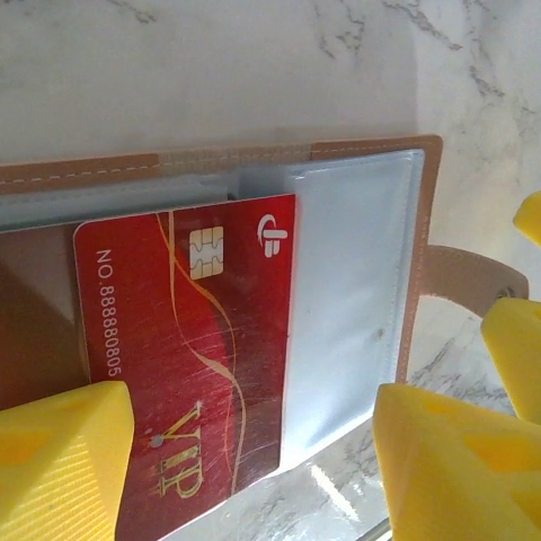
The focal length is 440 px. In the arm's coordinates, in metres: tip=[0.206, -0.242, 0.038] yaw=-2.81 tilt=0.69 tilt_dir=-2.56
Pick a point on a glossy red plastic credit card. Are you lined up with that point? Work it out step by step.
Glossy red plastic credit card: pixel (188, 349)
Going straight down, the gripper lands at: (214, 374)
Gap right in the picture ~ -0.007 m
Gap up in the picture ~ 0.009 m
Picture right, in the arm's axes = (cos(yaw), sin(yaw)) = (cos(-2.81), sin(-2.81)) = (-0.946, -0.326)
Picture up, in the arm's axes = (-sin(yaw), cos(yaw)) = (0.326, -0.946)
Move = gap right * picture right + gap up * picture up = -0.007 * (-0.946, -0.326) + 0.009 * (0.326, -0.946) = (0.010, -0.006) m
New position = tip + move = (0.206, -0.242) + (0.010, -0.006) = (0.216, -0.248) m
Length of the move = sqrt(0.010**2 + (-0.006)**2) = 0.012 m
Lined up (within 0.02 m)? 0.012 < 0.02, so yes
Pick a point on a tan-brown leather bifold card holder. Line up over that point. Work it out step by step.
Tan-brown leather bifold card holder: pixel (171, 169)
Going straight down, the gripper lands at: (214, 374)
Gap right in the picture ~ -0.001 m
Gap up in the picture ~ 0.047 m
Picture right, in the arm's axes = (cos(yaw), sin(yaw)) = (cos(-2.81), sin(-2.81)) = (-0.946, -0.326)
Picture up, in the arm's axes = (-sin(yaw), cos(yaw)) = (0.326, -0.946)
Move = gap right * picture right + gap up * picture up = -0.001 * (-0.946, -0.326) + 0.047 * (0.326, -0.946) = (0.016, -0.044) m
New position = tip + move = (0.206, -0.242) + (0.016, -0.044) = (0.222, -0.286) m
Length of the move = sqrt(0.016**2 + (-0.044)**2) = 0.047 m
Lined up before the move (within 0.02 m)? 0.047 >= 0.02, so no
